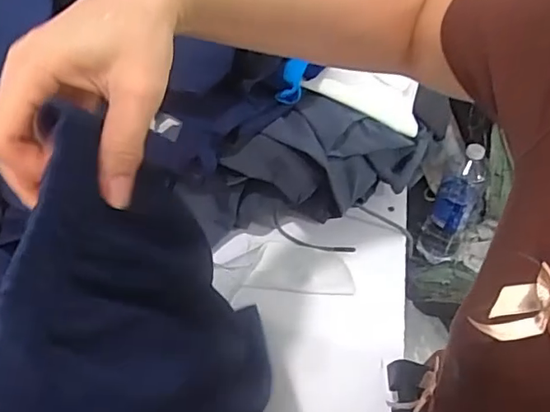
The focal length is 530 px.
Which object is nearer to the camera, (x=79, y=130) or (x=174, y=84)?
(x=79, y=130)

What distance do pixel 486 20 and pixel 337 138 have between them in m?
0.29

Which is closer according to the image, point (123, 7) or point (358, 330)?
point (123, 7)

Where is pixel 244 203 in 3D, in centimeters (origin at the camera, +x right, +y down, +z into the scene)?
(-3.8, -0.3, 64.0)

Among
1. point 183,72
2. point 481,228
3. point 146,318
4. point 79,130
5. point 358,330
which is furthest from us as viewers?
point 481,228

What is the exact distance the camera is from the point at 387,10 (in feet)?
1.16

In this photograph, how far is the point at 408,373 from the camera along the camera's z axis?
1.531 ft

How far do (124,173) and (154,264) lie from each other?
0.178 ft

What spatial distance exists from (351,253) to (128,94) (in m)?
0.45

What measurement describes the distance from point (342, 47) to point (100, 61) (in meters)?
0.17

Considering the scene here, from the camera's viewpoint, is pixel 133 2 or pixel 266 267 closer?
pixel 133 2

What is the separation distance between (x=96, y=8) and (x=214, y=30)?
7.5 cm

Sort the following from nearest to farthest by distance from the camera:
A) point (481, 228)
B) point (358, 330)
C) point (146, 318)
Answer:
1. point (146, 318)
2. point (358, 330)
3. point (481, 228)

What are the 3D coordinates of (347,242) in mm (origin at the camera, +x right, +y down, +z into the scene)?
(91, 46, 665)

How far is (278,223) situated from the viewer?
27.03 inches

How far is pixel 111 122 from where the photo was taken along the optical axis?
252 mm

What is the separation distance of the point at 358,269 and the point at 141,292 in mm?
413

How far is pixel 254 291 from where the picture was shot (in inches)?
24.54

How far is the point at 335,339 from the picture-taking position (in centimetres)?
59.6

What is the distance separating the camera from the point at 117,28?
24.9 cm

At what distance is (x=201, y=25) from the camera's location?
0.30 metres

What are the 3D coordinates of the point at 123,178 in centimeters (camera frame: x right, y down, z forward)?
(-7.4, -1.3, 25.7)

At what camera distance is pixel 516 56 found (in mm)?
291
